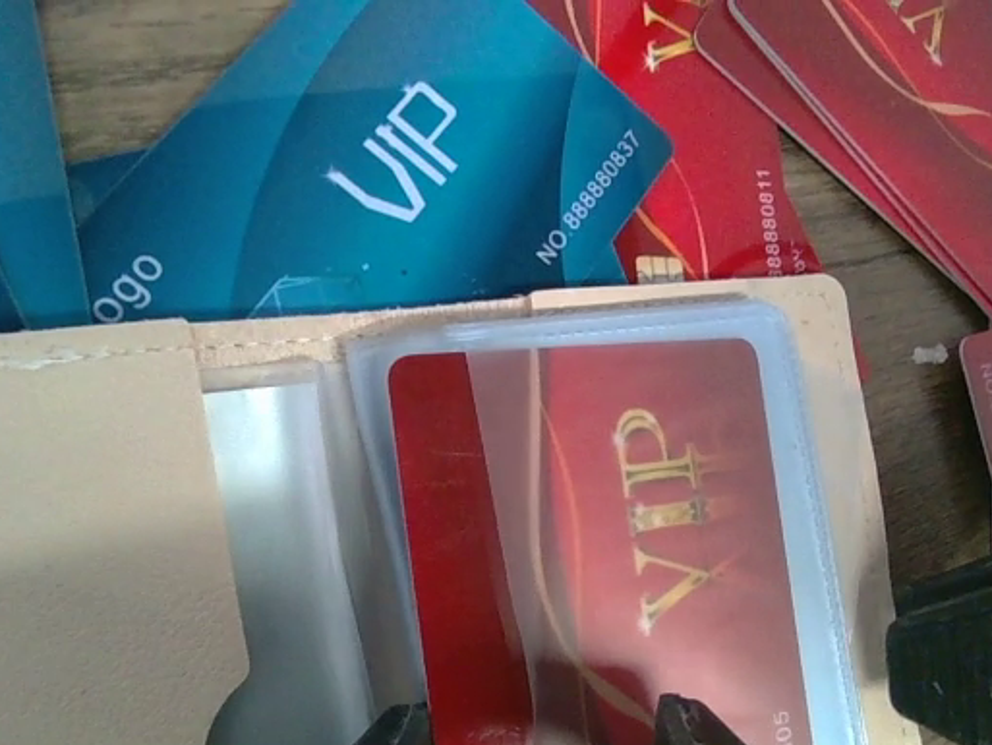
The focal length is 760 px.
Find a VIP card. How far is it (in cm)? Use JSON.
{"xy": [387, 155], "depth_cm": 10.4}
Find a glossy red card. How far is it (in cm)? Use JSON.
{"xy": [594, 511], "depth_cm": 9.8}
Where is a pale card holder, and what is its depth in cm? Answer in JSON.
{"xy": [120, 542], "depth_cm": 8.2}
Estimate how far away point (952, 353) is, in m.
0.142
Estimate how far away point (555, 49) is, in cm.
11.4
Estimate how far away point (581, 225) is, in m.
0.113
